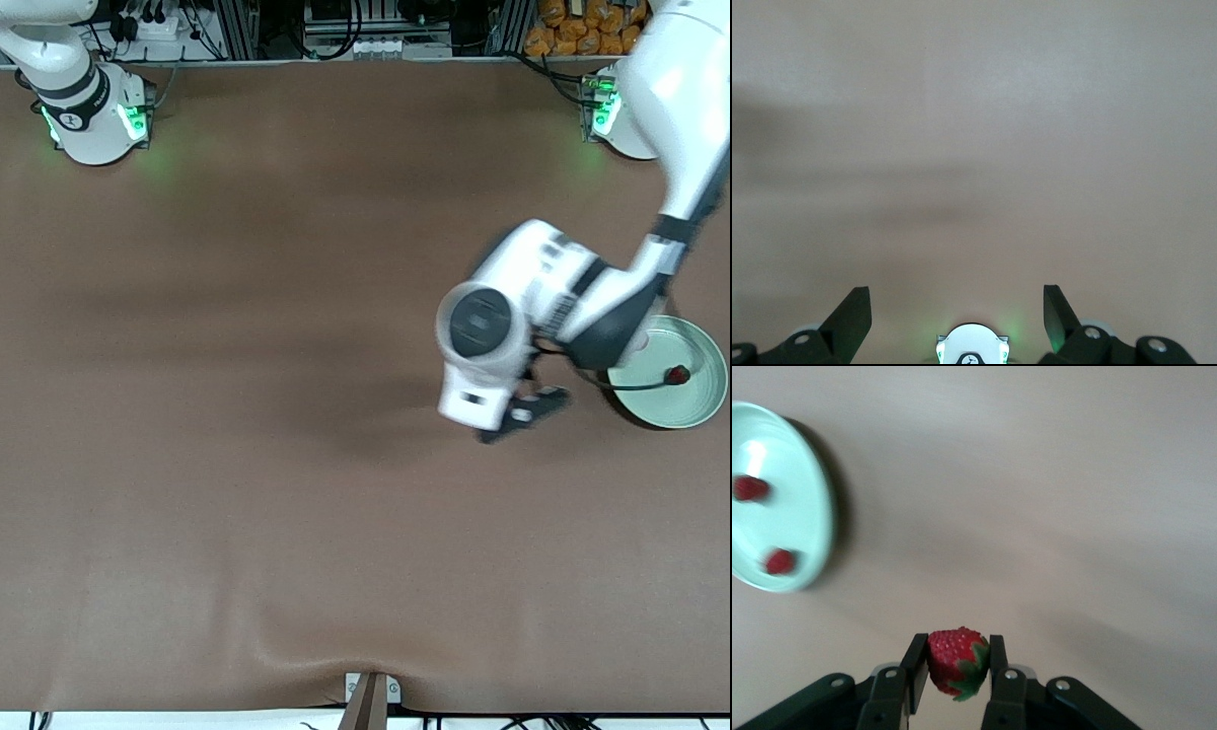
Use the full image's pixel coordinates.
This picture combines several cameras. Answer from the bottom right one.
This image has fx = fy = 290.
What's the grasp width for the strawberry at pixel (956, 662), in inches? 1.1
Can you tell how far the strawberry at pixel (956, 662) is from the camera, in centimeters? 13.1
